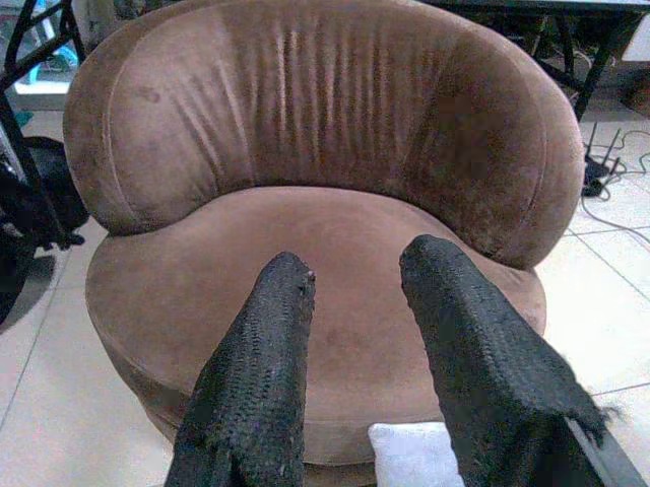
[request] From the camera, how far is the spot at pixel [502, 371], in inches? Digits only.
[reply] 2.4
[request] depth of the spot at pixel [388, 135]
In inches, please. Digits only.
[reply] 33.1
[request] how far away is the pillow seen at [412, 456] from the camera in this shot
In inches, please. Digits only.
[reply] 20.2
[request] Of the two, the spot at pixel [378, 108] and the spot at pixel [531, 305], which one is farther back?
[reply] spot at pixel [378, 108]
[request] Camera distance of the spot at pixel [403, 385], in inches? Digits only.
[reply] 21.4
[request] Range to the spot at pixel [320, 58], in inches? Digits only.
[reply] 31.9
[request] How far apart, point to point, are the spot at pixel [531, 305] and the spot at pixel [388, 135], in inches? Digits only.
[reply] 16.4
